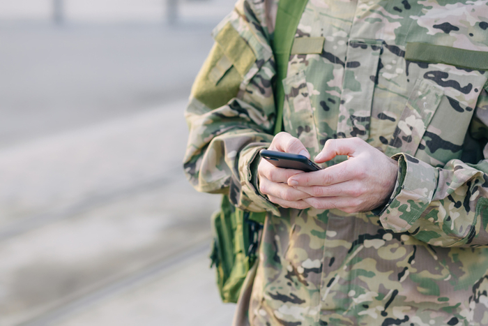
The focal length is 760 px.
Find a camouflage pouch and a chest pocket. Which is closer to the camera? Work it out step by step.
Camouflage pouch: pixel (233, 247), depth: about 140.6 cm
Chest pocket: pixel (438, 102), depth: about 108.9 cm
Compare the depths: 108.9 < 140.6
Closer: chest pocket
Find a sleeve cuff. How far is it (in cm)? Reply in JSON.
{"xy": [409, 193], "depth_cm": 104.4}
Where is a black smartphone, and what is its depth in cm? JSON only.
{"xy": [288, 160], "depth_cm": 102.7}
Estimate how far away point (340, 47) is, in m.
1.152
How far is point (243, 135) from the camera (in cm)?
120.7
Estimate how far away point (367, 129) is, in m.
1.137
